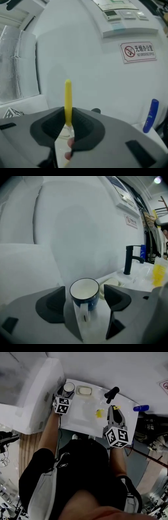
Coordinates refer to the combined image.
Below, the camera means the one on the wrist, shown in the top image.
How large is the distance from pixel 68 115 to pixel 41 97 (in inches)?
17.31

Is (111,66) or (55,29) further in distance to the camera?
(55,29)

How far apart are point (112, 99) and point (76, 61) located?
30.3cm

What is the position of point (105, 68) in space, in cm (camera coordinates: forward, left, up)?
(30.7, -12.1, 8.2)

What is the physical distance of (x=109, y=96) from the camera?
31.7 centimetres

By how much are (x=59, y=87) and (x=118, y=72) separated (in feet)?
1.245

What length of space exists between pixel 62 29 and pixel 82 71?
39.9cm

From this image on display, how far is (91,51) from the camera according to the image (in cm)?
31.1

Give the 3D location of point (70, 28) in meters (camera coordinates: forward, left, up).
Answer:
(0.311, 0.078, 0.423)

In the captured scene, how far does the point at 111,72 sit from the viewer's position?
303 millimetres

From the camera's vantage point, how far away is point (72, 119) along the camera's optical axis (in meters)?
0.098

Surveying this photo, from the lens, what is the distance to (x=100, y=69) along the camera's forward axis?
0.315 m

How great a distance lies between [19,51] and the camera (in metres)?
0.234

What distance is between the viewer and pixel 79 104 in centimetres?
36.4

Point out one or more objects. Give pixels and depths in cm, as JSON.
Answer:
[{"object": "yellow plastic brush", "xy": [67, 98], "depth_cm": 9.9}]

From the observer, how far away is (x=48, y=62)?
386 millimetres

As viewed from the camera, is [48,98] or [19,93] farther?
[48,98]
